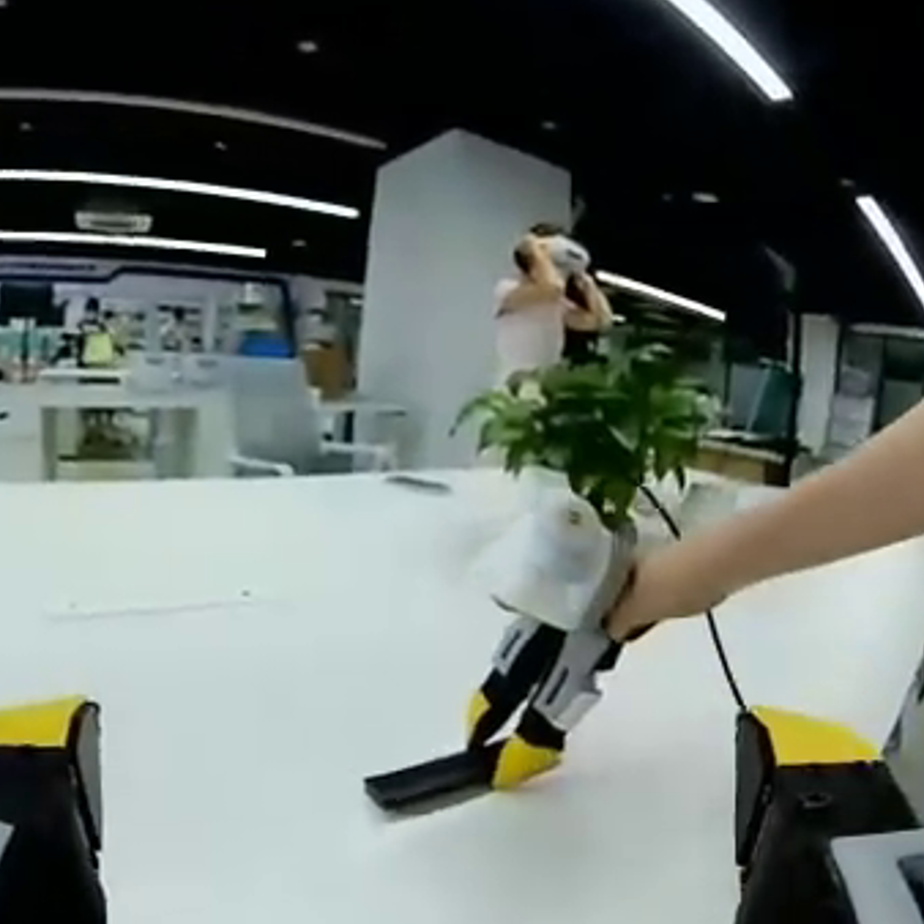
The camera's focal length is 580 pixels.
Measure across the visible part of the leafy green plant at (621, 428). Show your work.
Physical size ≈ 27.6 cm
Opposite edges: (530, 377), (688, 465)
Apparent size = √((688 − 530)² + (465 − 377)²) = 181 px
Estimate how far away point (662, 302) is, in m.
4.110
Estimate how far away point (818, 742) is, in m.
0.079
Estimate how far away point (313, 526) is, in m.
0.915
